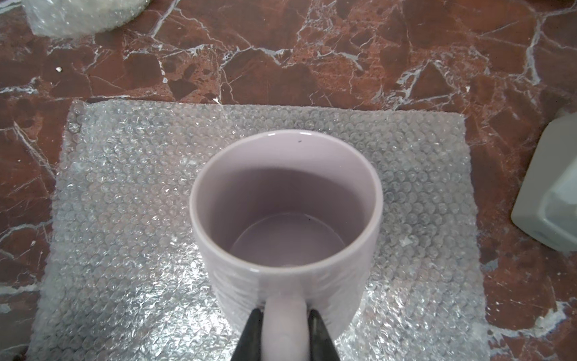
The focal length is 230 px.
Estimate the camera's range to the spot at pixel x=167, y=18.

about 0.266 m

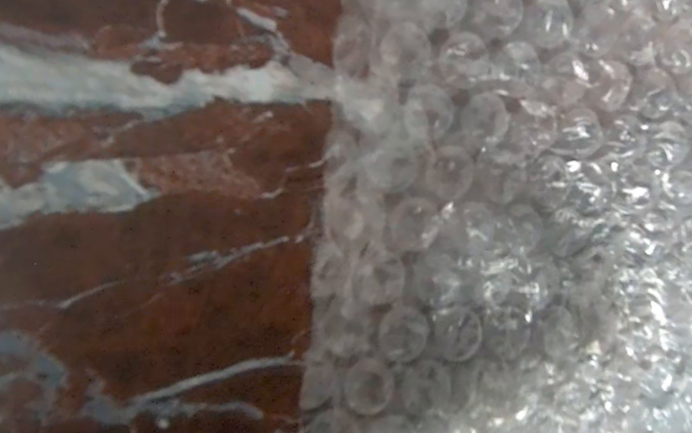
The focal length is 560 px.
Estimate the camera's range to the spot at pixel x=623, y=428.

about 0.119 m

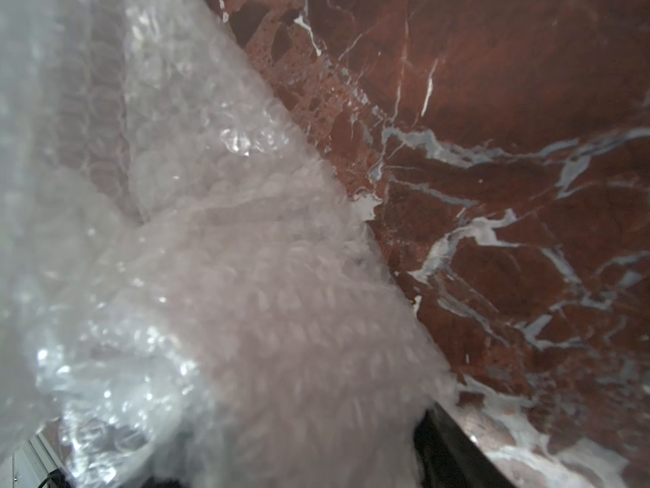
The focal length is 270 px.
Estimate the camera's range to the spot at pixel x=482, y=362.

about 0.108 m

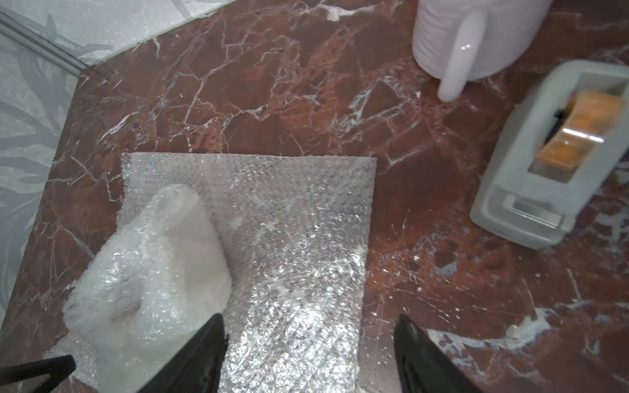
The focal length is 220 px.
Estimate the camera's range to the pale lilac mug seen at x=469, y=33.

about 0.153 m

